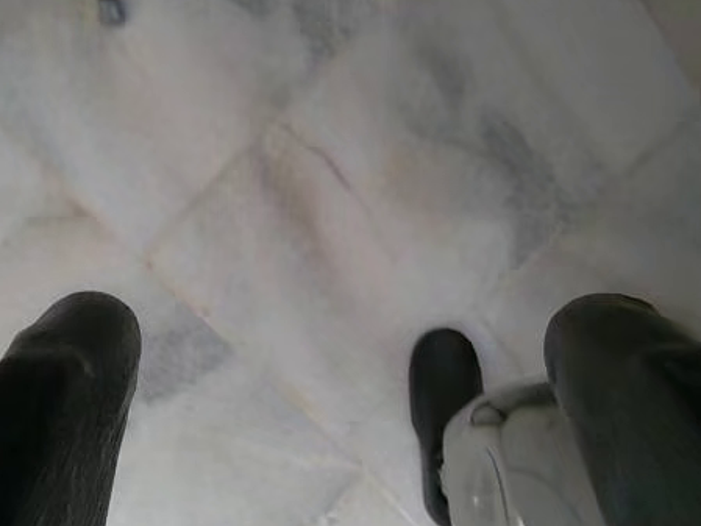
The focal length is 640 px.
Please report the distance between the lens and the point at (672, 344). 8.2 centimetres
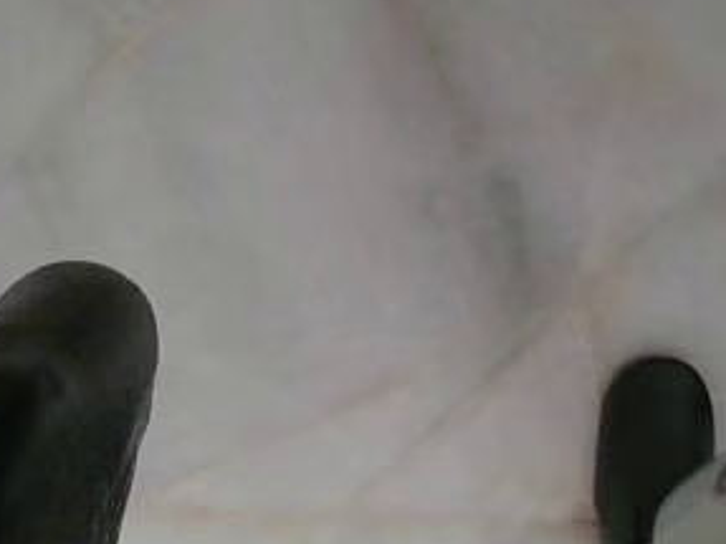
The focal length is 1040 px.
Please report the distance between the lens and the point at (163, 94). 62.7 centimetres
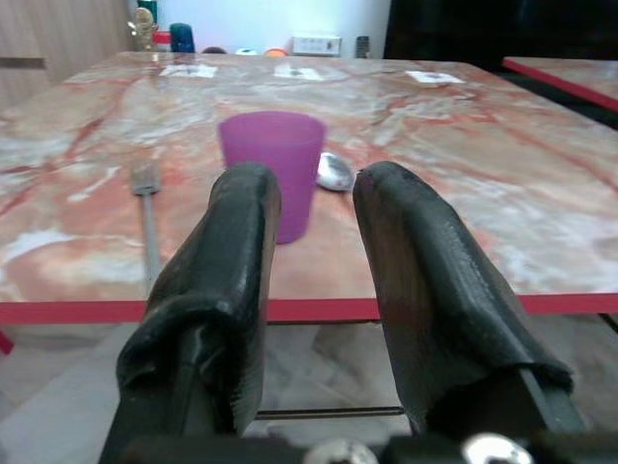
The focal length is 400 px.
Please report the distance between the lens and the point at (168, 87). 67.0 centimetres
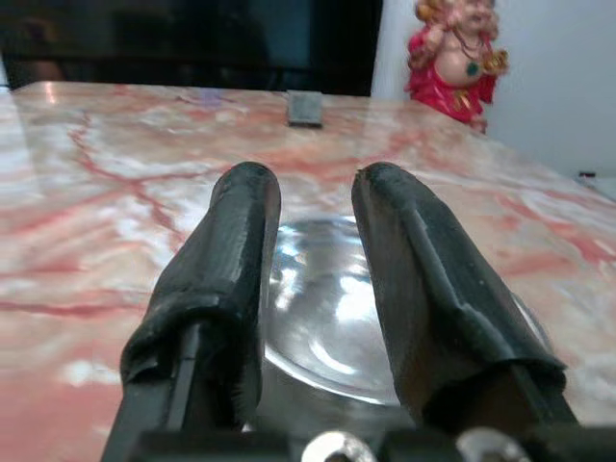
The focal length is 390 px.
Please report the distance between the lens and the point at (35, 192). 37.0 centimetres
